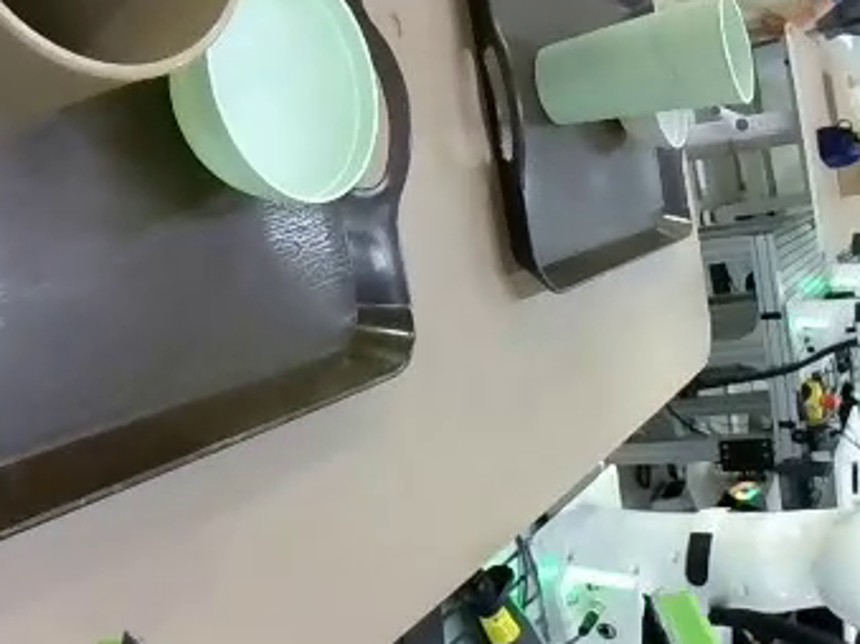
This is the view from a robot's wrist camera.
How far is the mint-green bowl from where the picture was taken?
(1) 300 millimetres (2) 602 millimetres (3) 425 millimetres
3
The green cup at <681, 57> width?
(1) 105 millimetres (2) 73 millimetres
2
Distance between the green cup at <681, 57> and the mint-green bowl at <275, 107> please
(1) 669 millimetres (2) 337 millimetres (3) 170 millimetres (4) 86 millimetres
2
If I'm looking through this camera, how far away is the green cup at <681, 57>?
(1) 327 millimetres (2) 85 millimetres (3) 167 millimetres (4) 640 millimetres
4
